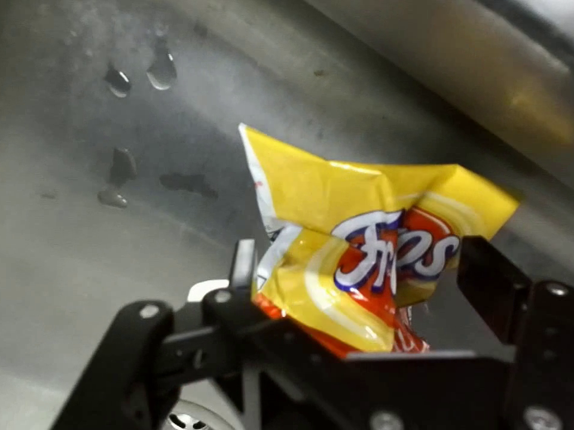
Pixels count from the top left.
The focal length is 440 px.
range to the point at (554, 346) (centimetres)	9
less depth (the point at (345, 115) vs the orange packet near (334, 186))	orange packet near (334, 186)
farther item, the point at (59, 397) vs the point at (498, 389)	point at (59, 397)
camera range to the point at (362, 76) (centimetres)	18
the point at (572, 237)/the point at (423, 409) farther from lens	point at (572, 237)
